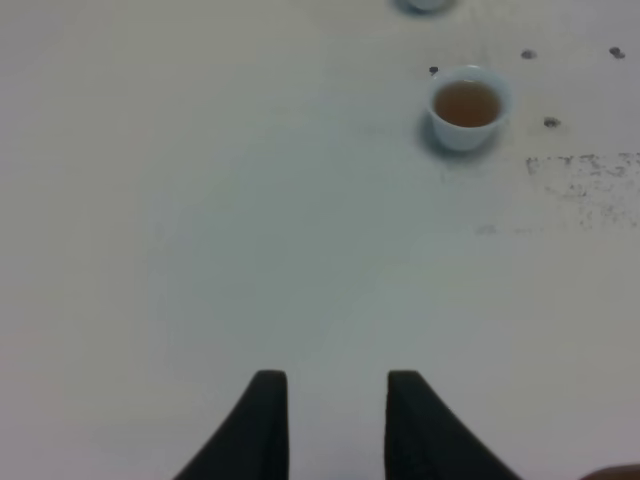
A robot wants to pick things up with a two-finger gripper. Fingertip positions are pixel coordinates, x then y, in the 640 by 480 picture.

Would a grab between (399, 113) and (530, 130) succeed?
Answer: Yes

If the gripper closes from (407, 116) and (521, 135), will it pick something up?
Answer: Yes

